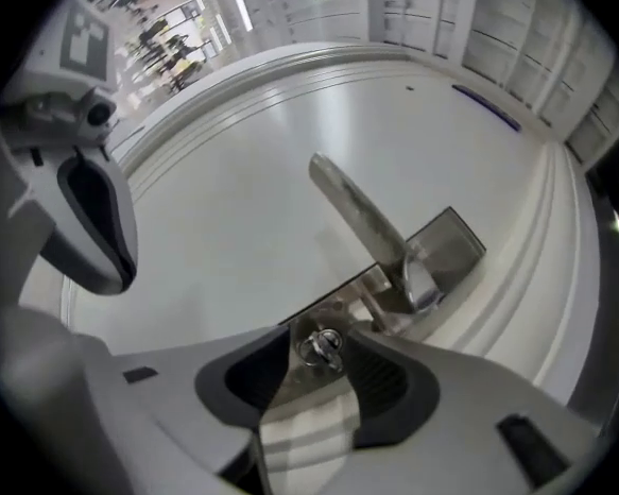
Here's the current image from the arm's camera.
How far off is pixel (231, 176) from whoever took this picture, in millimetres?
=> 230 mm
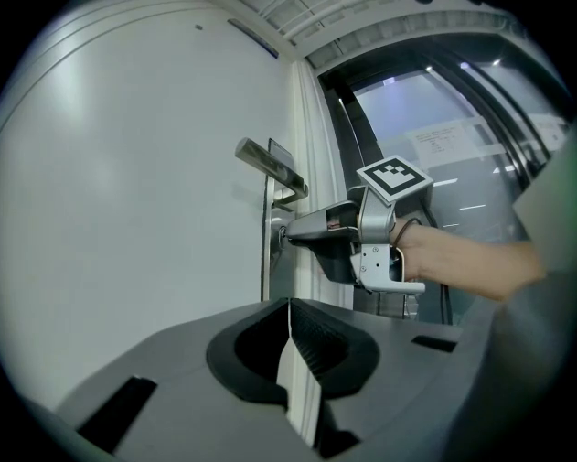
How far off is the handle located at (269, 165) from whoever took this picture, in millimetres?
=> 155 mm
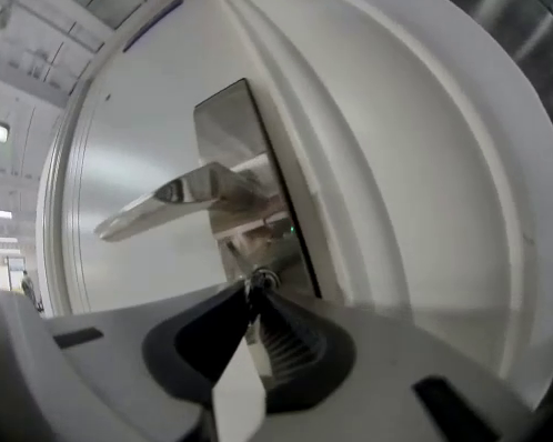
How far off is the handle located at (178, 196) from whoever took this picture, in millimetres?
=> 80 mm
